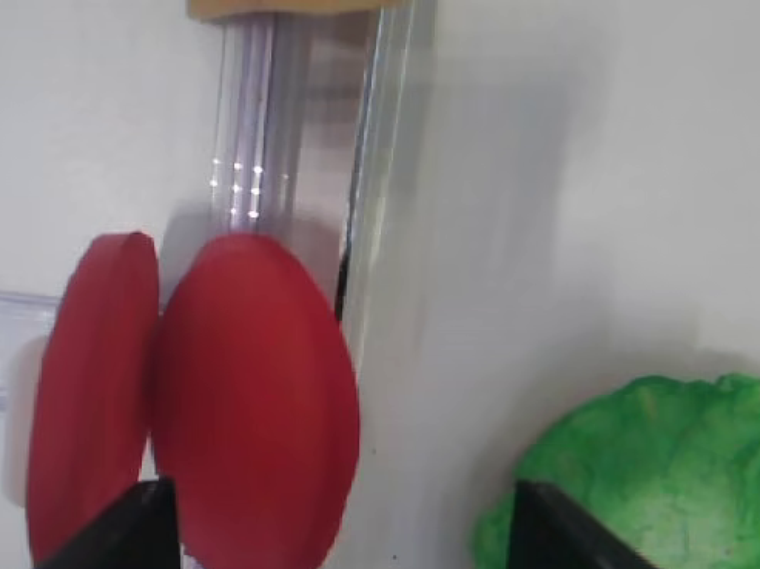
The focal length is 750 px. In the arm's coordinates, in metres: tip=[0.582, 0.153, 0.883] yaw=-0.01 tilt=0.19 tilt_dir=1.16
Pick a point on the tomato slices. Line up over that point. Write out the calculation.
Tomato slices: pixel (256, 409)
Where the gripper would land: (335, 456)
Gap right in the picture ≈ -0.015 m
Gap up in the picture ≈ 0.007 m
Picture right, in the arm's axes = (cos(yaw), sin(yaw)) = (cos(-0.01), sin(-0.01)) = (1.000, -0.010)
Picture up, in the arm's axes = (-sin(yaw), cos(yaw)) = (0.010, 1.000)
Move = gap right · picture right + gap up · picture up = -0.015 · (1.000, -0.010) + 0.007 · (0.010, 1.000) = (-0.015, 0.007) m
Target = tip + move = (0.582, 0.153) + (-0.015, 0.007) = (0.567, 0.160) m
Length of the move = √((-0.015)² + 0.007²) = 0.017 m
Lined up before moving (within 0.02 m)? 0.017 < 0.02, so yes
